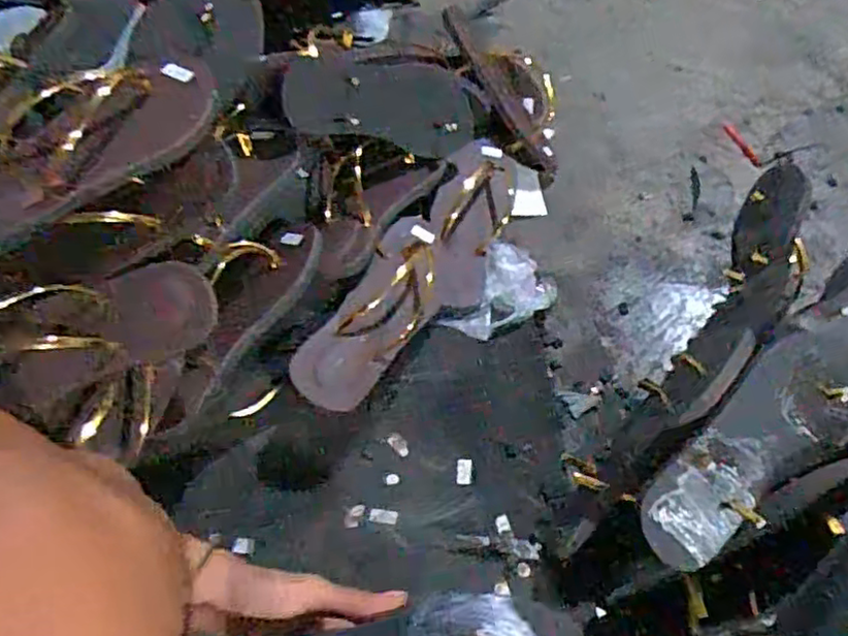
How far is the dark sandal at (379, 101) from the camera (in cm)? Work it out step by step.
Endpoints: (281, 86), (477, 119)
True span ~ 21.4 cm
Span in pixels = sqrt((477 - 281)**2 + (119 - 86)**2) = 199 px
Focal length ~ 680 px
Depth = focal length * true span / span in pixels = 680 * 21.4 / 199 = 73.1 cm
